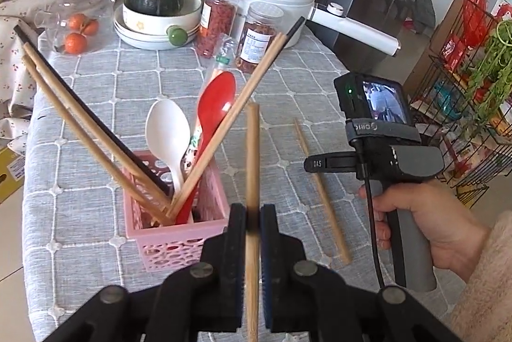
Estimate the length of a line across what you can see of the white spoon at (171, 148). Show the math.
Real size ≈ 3.1 cm
Edge pixels: (148, 148), (187, 148)
Apparent size = 187 - 148 = 39 px
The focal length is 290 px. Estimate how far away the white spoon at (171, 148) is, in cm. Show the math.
Depth = focal length · real size / apparent size = 290 · 3.1 / 39 = 23.1 cm
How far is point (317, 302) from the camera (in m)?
0.06
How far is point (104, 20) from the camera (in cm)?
47.4
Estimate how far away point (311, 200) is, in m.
0.35
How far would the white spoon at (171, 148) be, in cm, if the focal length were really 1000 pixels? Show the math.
Depth = focal length · real size / apparent size = 1000 · 3.1 / 39 = 79.5 cm
